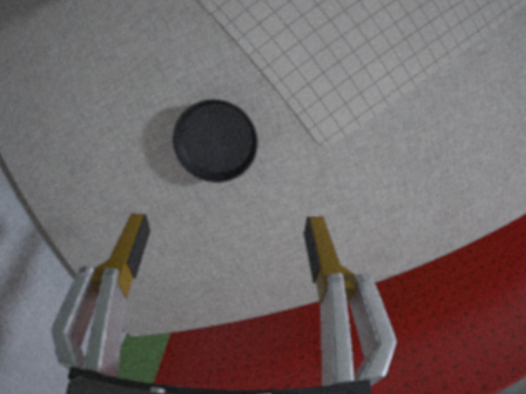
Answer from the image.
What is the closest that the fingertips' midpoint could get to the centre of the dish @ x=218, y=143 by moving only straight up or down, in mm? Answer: 33 millimetres
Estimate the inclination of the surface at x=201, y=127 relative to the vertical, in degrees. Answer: 90 degrees
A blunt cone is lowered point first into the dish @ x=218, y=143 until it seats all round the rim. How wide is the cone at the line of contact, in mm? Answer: 70 millimetres
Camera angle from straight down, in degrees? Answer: 26 degrees
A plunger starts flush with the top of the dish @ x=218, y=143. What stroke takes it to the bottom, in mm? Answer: 11 millimetres
